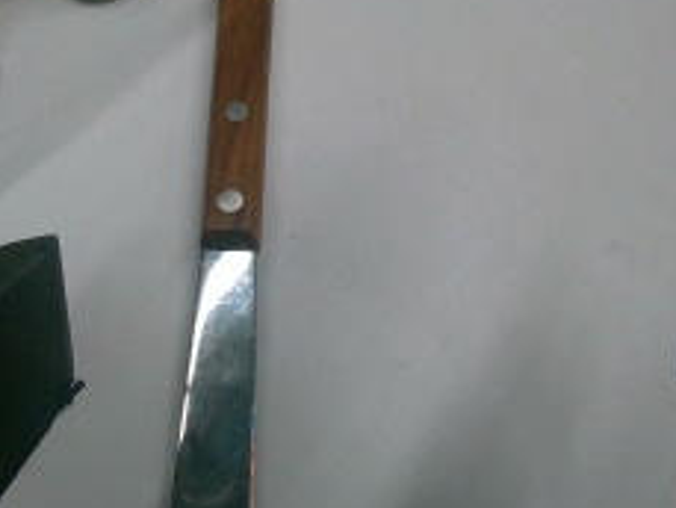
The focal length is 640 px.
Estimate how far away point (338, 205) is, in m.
0.16
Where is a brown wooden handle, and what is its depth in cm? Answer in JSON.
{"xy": [243, 33], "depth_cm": 17.7}
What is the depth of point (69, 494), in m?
0.12
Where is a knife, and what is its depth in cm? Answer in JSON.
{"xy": [214, 476], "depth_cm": 11.7}
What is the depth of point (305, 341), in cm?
13.6
